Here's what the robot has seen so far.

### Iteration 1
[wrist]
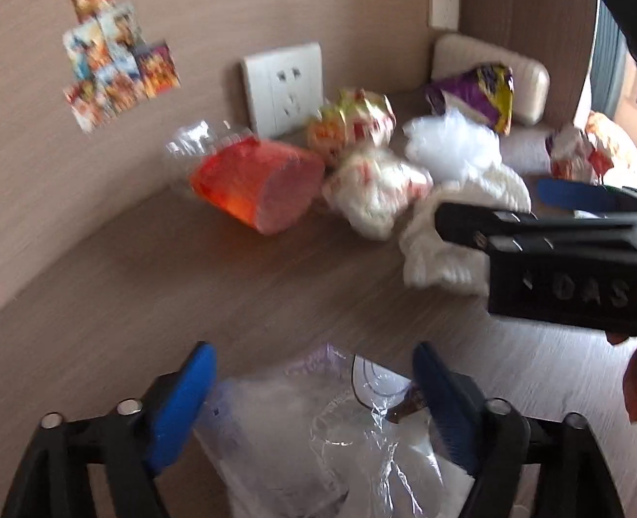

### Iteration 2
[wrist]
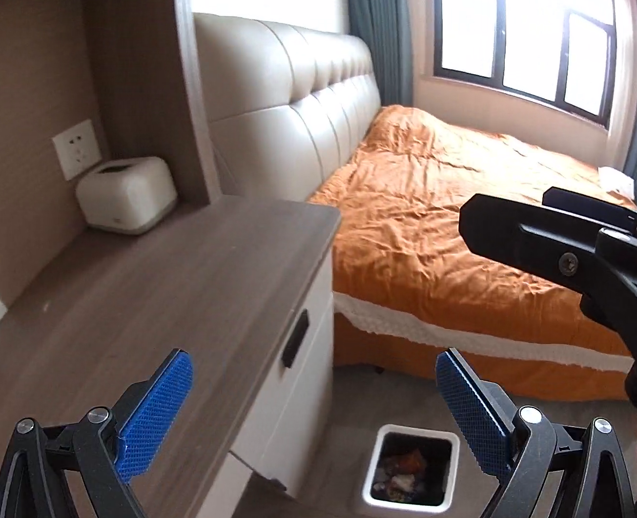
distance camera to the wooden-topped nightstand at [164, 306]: 286 mm
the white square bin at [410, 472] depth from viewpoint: 645 mm
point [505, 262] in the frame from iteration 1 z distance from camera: 70 mm
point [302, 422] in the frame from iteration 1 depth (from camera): 111 mm
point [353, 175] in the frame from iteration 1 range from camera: 160 mm
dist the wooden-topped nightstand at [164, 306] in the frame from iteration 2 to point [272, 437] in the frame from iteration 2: 214 mm
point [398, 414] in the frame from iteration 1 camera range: 112 mm
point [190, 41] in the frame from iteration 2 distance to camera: 307 mm
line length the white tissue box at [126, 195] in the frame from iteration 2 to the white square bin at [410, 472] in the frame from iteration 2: 902 mm
